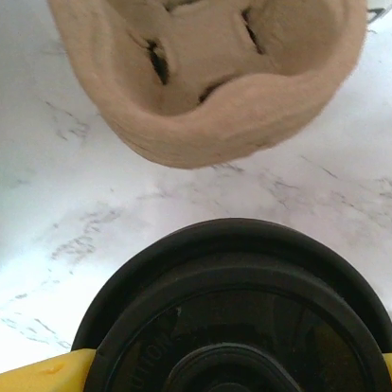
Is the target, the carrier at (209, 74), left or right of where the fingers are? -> The answer is left.
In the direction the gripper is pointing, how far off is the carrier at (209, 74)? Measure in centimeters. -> Roughly 11.3 centimeters.
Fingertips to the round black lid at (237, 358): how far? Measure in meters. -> Approximately 0.015 meters.
